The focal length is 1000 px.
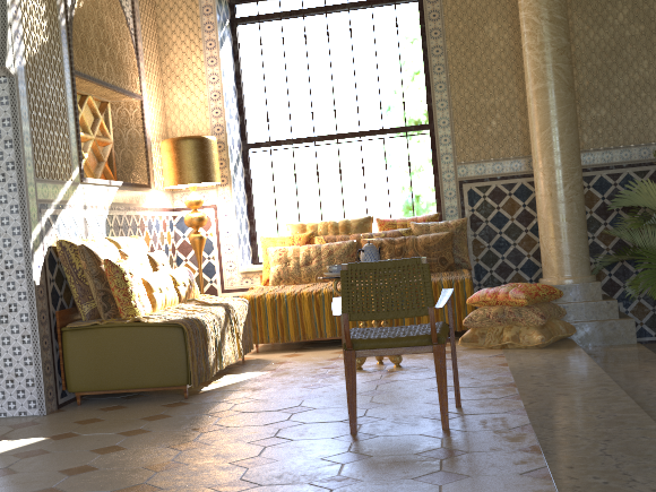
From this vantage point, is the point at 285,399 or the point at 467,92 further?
the point at 467,92

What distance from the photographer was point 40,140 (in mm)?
9398

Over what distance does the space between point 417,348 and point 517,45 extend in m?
7.11

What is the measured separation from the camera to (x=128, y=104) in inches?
494

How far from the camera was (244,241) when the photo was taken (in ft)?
46.9

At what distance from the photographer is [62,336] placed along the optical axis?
9.30m

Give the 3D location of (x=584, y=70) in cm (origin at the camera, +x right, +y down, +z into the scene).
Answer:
(329, -226, 1317)

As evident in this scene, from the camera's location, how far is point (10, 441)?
25.6 ft

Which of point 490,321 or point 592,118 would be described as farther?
point 592,118

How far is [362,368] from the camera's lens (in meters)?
10.3

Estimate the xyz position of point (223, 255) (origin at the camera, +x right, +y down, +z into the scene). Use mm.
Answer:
(-1451, 125, 13798)

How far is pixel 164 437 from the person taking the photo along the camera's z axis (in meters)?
7.52

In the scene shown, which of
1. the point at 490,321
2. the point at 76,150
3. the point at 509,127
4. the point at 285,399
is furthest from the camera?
the point at 509,127

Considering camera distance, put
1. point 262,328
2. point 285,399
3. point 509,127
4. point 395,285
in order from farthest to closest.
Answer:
point 509,127 → point 262,328 → point 285,399 → point 395,285

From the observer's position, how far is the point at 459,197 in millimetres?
13389

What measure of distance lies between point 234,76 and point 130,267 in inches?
223

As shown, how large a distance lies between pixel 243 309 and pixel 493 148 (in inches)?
163

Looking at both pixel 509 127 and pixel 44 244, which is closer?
pixel 44 244

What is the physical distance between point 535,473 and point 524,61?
787 centimetres

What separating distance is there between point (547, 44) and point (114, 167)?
549 cm

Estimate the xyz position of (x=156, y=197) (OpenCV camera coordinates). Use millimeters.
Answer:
(-2259, -641, 13072)

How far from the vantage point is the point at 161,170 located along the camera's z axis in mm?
13414

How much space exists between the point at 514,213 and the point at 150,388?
6.00 meters
